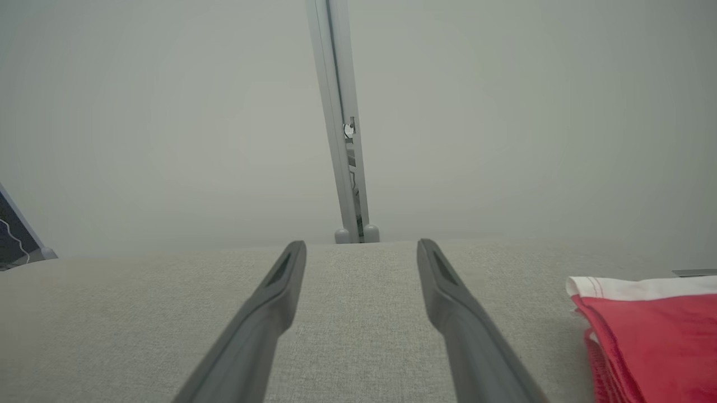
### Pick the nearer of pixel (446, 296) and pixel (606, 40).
Pixel (446, 296), it seems.

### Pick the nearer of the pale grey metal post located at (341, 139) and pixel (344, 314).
Pixel (344, 314), it seems.

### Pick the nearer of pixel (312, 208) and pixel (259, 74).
Pixel (259, 74), it seems.

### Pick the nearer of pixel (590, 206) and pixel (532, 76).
Pixel (532, 76), it seems.

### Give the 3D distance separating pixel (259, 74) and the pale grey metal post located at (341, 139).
Approximately 0.210 m.

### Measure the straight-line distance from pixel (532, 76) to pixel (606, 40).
It comes to 0.131 m.

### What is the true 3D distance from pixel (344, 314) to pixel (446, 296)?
They're about 0.200 m apart.

